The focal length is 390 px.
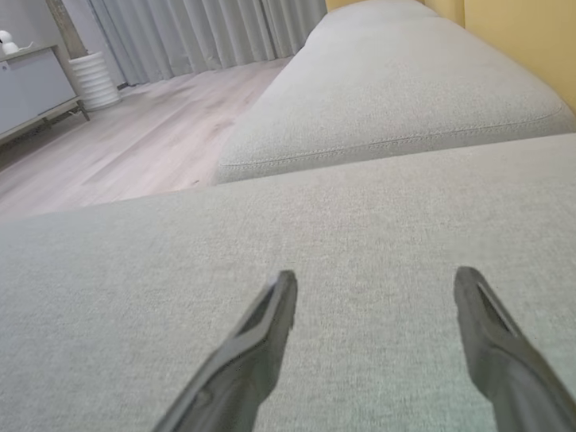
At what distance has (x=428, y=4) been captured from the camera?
2.052 meters

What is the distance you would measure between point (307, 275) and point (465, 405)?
0.120 meters

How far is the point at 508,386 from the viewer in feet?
0.219

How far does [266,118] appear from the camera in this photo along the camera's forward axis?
2.239 ft

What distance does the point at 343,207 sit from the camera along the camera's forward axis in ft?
0.990

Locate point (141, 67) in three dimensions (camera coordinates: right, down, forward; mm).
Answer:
(-1259, -1299, 3879)

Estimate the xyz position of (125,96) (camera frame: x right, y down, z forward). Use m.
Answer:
(-1.272, -0.951, 3.556)

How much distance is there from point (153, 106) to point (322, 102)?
2.488 metres

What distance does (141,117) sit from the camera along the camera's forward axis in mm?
2716

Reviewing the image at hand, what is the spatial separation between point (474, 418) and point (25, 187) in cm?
223.1

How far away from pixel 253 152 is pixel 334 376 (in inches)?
18.56

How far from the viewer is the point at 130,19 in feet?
12.100

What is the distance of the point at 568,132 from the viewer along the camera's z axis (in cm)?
48.9

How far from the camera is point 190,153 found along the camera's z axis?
1.844m

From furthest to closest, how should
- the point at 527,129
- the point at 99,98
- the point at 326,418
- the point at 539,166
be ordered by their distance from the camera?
the point at 99,98
the point at 527,129
the point at 539,166
the point at 326,418

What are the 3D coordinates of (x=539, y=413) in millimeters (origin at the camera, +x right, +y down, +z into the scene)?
(43, 34, 58)

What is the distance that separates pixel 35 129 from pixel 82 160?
108.8 centimetres

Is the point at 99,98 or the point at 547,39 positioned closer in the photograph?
the point at 547,39

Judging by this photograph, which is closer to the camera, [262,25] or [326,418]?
[326,418]

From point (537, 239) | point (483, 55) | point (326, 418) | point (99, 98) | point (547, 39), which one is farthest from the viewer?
point (99, 98)

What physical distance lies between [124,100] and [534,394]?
12.225 ft

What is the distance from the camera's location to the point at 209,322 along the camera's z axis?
0.750 ft

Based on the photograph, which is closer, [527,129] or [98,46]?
[527,129]
